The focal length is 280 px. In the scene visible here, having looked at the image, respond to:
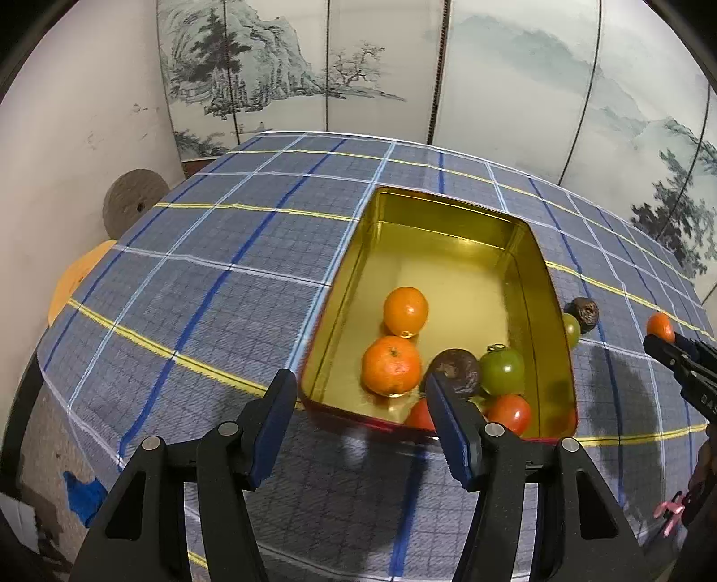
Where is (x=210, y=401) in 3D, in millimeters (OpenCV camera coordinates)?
(-109, 72, 173)

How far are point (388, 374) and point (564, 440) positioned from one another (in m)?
0.114

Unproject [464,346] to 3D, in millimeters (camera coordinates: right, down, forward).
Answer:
(86, 36, 211)

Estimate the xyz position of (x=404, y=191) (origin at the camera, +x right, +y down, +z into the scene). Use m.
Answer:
(0.049, -0.119, 0.276)

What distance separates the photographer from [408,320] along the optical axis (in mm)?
195

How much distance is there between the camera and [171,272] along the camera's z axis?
9.97 inches

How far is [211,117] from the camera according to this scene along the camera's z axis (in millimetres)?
1033

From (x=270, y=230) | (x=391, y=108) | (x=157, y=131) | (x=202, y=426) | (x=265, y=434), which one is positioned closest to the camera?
(x=265, y=434)

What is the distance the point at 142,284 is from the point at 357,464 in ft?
0.949

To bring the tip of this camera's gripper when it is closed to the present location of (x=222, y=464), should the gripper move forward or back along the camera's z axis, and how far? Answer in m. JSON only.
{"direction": "back", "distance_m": 0.073}

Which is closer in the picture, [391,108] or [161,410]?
[161,410]

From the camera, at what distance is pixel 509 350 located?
0.174m

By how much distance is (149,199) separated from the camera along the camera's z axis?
1.115m

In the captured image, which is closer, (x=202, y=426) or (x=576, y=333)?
(x=202, y=426)

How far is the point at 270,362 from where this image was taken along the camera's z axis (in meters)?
0.197

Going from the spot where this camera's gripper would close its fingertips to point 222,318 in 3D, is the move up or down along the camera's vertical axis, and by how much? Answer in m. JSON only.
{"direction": "up", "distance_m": 0.022}

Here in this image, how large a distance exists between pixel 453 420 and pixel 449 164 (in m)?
0.505

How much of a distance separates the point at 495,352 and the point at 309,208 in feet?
0.884

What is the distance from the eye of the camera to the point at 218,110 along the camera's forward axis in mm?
999

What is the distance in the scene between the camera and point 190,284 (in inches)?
9.58

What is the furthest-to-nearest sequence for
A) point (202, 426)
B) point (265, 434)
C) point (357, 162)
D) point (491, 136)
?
point (491, 136)
point (357, 162)
point (202, 426)
point (265, 434)

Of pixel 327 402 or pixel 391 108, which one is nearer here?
pixel 327 402

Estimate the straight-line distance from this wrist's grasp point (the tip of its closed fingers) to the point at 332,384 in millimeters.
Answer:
65

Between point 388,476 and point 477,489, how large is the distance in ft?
0.344

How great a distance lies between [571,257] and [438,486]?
1.150ft

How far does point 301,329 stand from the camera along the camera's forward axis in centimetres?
21.7

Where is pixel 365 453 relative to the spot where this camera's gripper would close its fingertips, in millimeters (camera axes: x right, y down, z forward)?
(5, 62, 28)
